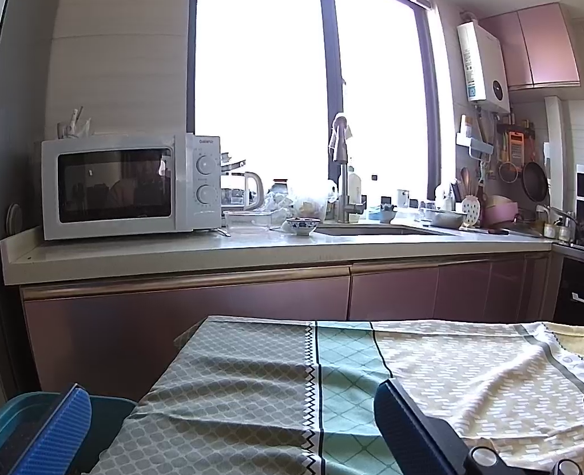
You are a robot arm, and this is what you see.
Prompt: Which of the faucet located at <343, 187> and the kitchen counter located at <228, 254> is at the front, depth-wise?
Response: The kitchen counter is nearer.

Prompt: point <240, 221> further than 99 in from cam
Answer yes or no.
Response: No

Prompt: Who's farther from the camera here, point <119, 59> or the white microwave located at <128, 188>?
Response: Point <119, 59> is the farther one.

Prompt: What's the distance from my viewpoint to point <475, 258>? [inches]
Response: It's roughly 43.7 in from the lens.

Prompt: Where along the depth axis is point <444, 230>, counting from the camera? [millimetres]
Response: Its depth is about 1452 mm.

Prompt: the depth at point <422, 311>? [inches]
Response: The camera is 38.8 in from point <422, 311>.

